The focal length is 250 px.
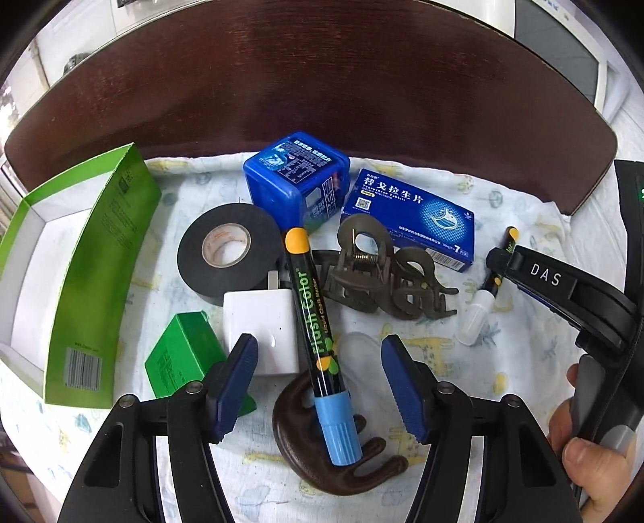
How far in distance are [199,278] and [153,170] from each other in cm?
13.0

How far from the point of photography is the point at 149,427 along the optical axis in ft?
0.19

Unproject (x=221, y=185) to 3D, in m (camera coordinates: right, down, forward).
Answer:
(-0.090, -0.081, 0.202)

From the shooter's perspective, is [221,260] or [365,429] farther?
[221,260]

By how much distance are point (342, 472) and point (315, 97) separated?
0.790 feet

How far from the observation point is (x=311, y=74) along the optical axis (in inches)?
5.05

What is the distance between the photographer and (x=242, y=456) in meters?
0.11

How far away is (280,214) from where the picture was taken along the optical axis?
0.16 m

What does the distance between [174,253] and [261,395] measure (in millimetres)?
127

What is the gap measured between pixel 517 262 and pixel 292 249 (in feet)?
0.41

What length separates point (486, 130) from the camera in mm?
146

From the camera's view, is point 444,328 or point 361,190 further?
point 361,190

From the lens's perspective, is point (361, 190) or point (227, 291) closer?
point (227, 291)

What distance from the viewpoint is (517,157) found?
0.521 feet

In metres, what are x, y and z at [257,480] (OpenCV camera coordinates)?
(-0.038, 0.124, 0.108)

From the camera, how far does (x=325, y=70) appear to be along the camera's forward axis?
0.12 meters

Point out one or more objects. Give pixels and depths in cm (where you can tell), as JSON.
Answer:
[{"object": "blue plastic tub", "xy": [298, 177], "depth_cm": 13.8}, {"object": "blue medicine box", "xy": [411, 217], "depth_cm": 17.2}, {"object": "open green box", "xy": [80, 282]}, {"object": "blue cap", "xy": [339, 429], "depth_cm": 10.4}, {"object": "black tape roll", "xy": [226, 250], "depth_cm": 15.6}, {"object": "white charger", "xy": [262, 334], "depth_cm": 12.5}]

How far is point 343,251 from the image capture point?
0.12 meters
